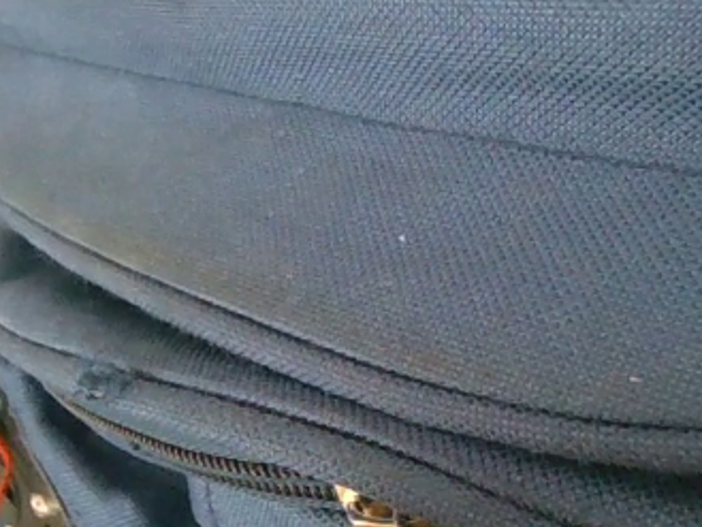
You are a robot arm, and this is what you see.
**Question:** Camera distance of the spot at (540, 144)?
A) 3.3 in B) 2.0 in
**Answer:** A

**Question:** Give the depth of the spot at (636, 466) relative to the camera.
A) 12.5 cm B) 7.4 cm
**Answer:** B

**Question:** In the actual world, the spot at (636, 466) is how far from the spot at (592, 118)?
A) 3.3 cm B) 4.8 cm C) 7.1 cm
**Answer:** A

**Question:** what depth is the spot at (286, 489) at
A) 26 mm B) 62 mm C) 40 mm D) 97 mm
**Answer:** D

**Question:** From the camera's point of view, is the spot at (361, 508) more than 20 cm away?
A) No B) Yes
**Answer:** A

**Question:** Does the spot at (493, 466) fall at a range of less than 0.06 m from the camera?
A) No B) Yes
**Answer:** A

